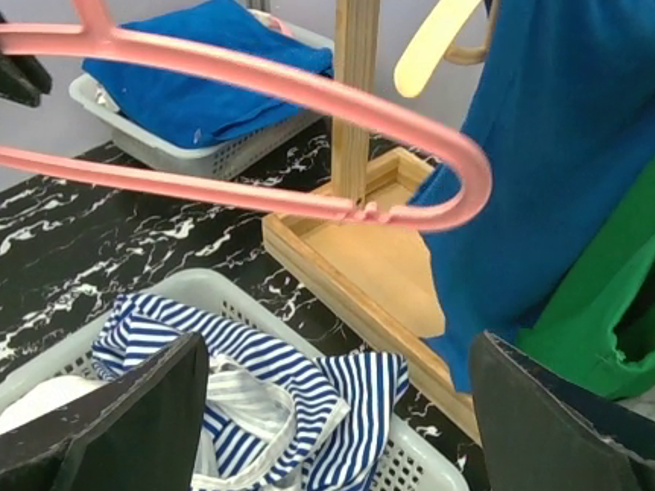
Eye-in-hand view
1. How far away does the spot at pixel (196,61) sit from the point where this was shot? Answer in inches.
It's about 11.9 inches away.
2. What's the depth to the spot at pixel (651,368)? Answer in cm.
32.9 centimetres.
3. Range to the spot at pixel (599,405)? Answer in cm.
9.4 centimetres or so.
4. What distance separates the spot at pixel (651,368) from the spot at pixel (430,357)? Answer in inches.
The distance is about 10.6 inches.
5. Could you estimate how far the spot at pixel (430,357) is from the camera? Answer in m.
I'd say 0.582 metres.
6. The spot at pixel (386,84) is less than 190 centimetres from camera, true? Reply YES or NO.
YES
